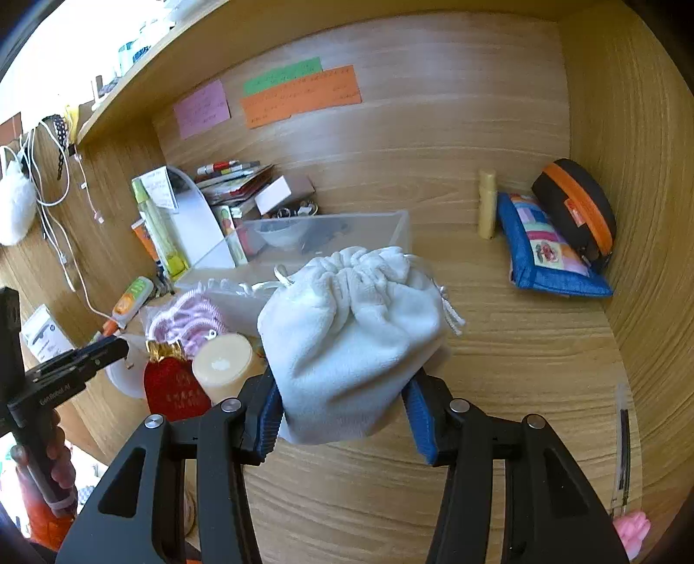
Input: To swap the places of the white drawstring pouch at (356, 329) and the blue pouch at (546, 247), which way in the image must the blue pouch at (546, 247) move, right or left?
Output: left
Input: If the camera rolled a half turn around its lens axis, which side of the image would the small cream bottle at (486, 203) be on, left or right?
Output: left
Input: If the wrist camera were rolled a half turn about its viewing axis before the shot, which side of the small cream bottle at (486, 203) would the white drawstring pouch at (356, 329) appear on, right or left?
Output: right
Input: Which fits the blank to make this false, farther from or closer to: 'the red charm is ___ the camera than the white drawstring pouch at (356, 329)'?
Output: closer to
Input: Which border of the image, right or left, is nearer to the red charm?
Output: left
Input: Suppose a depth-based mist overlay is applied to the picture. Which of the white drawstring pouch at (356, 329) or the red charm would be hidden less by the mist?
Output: the white drawstring pouch
